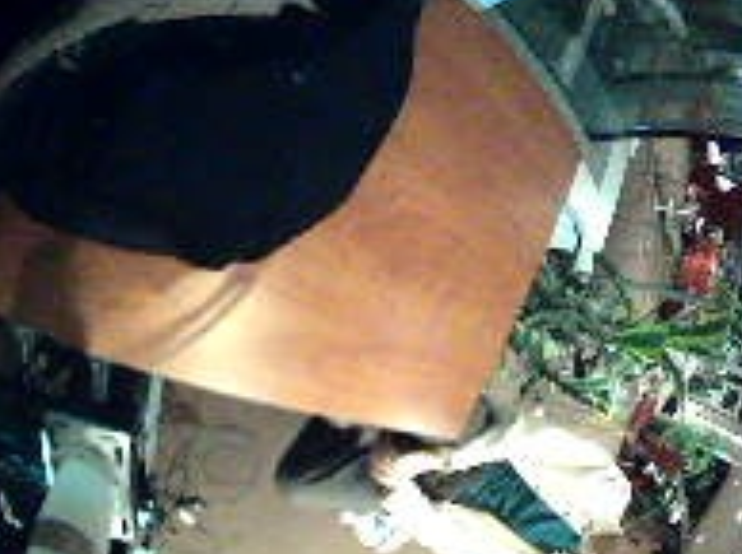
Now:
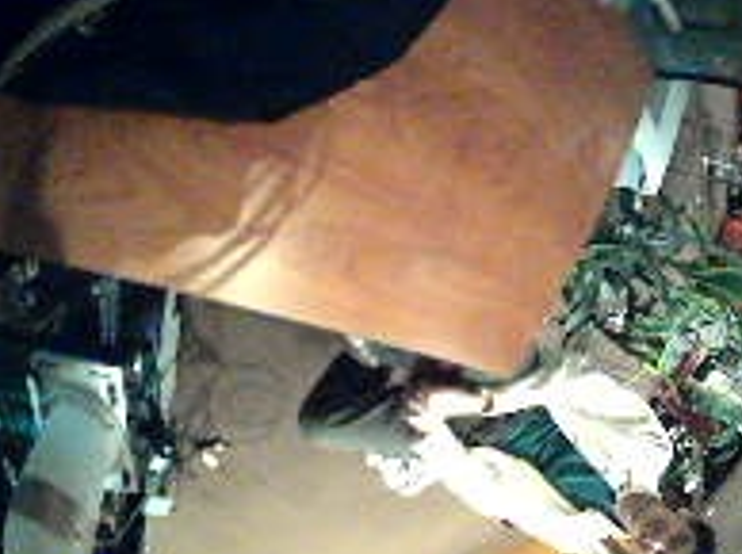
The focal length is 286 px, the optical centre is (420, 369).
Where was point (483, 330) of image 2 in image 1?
[427, 403]
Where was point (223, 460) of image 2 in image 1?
[201, 519]
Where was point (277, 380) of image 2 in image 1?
[252, 441]
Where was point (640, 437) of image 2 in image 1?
[597, 482]
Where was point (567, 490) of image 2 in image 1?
[533, 538]
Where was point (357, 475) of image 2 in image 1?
[333, 535]
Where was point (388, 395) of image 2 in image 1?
[357, 454]
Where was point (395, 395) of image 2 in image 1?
[364, 455]
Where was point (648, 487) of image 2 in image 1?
[611, 526]
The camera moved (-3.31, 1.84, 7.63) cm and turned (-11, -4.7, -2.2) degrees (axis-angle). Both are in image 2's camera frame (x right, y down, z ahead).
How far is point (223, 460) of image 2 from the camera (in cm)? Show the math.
In image 1: (201, 519)
Lens distortion: too large to triangulate
Depth by eye ≈ 110.4 cm
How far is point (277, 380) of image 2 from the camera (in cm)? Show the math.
In image 1: (252, 441)
Lens distortion: too large to triangulate
Depth by eye ≈ 107.0 cm
